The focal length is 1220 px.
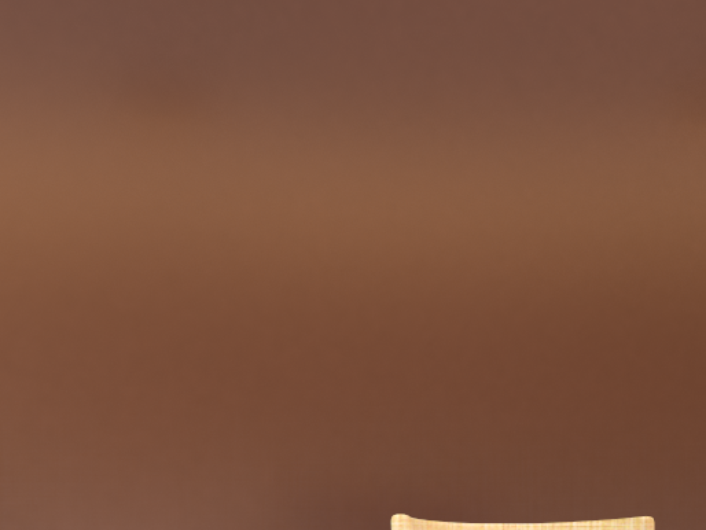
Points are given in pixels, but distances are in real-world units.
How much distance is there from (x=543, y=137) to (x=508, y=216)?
11.8 inches

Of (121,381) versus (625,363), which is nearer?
(121,381)

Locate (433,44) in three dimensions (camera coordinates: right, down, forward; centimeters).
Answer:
(27, -75, 417)

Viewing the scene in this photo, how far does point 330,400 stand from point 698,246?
136 centimetres

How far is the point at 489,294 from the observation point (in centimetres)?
408

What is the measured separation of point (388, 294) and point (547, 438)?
0.71 metres

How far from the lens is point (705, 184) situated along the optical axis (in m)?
4.19

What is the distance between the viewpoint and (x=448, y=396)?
402cm

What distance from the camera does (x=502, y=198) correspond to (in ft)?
13.6

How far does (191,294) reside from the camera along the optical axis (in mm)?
3889

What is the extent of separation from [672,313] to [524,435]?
0.66m

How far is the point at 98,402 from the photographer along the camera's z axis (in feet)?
12.4

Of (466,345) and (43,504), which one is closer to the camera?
(43,504)

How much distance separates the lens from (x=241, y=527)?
383 cm

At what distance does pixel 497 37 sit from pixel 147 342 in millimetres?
1581

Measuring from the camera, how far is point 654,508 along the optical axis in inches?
158

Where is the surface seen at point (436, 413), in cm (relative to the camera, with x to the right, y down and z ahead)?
(27, 49, 400)

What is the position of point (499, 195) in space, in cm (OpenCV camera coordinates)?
(49, -23, 413)

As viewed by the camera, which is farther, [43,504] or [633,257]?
[633,257]

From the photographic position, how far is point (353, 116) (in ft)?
13.4

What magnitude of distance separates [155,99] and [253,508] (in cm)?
135
